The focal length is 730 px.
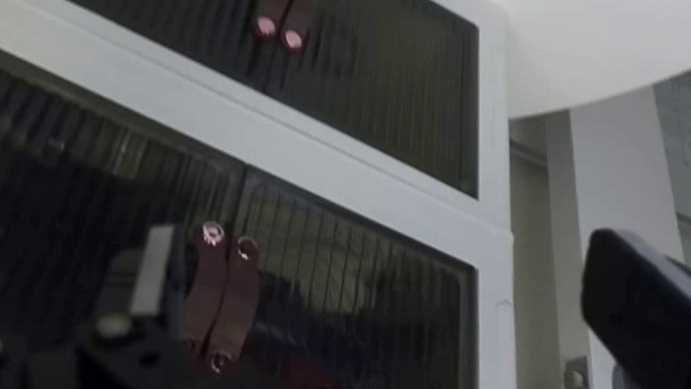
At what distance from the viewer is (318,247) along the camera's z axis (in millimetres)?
502

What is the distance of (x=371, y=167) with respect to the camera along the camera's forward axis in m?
0.555

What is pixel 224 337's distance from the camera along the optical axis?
1.377ft

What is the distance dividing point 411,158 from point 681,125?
101.2 centimetres

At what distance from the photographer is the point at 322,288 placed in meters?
0.491

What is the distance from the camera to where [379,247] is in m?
0.531

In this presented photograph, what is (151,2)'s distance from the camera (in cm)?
52.1

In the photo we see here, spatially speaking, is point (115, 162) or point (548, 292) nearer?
point (115, 162)

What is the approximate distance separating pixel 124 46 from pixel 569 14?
1.542 ft

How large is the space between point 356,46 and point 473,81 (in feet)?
0.387

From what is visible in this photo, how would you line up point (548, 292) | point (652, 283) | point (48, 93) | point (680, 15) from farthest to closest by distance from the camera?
point (548, 292), point (680, 15), point (48, 93), point (652, 283)

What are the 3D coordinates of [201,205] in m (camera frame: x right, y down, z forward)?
(-0.093, 0.007, 0.464)

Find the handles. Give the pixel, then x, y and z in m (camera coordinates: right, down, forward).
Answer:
(229,301), at (-0.070, 0.064, 0.434)

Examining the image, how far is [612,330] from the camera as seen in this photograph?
160 mm

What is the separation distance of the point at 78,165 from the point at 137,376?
35.3cm

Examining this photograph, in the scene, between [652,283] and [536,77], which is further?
[536,77]

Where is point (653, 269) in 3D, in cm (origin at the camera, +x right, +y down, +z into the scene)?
(5.7, 1.4, 14.7)

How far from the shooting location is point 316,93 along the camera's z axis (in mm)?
567
